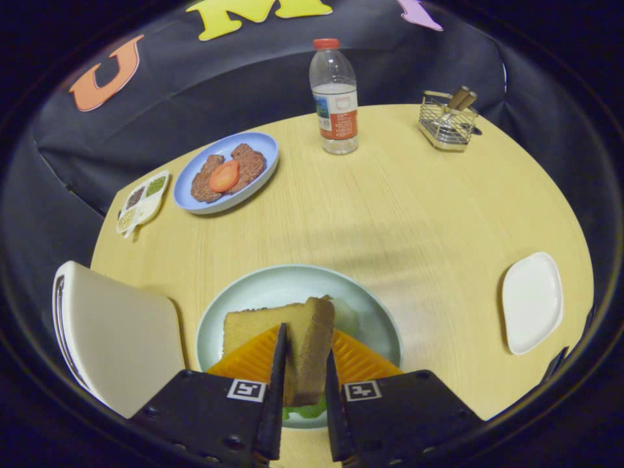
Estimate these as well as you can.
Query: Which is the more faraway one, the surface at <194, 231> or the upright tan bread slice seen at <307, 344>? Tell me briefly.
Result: The surface at <194, 231>.
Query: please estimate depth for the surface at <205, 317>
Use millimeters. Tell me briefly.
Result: Its depth is about 181 mm.
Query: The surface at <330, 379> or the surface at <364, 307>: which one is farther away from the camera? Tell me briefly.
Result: The surface at <364, 307>, by depth.
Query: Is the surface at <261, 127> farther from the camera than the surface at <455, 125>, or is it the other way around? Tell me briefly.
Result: The surface at <261, 127> is further.
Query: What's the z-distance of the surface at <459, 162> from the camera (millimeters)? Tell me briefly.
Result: I'd say 285 mm.
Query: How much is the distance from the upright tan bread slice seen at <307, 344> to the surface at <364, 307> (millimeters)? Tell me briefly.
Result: Around 91 mm, point to point.
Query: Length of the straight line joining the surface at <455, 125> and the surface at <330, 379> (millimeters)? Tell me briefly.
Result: I'd say 450 mm.
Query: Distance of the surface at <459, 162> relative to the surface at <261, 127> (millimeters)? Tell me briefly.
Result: roughly 443 mm
